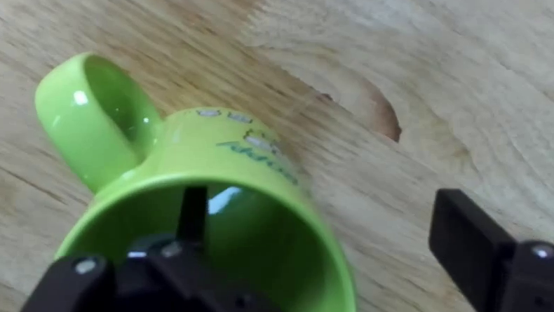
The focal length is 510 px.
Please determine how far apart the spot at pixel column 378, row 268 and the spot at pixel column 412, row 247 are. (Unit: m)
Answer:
~0.02 metres
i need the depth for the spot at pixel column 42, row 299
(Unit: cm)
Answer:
Maybe 10 centimetres.
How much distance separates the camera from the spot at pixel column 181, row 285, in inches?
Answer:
The camera is 4 inches from the spot at pixel column 181, row 285.
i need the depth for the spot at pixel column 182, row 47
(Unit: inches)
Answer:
Looks like 8 inches.
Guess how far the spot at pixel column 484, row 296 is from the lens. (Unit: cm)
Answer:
I'd estimate 14 centimetres.
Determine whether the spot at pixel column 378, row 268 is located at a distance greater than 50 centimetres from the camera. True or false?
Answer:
false
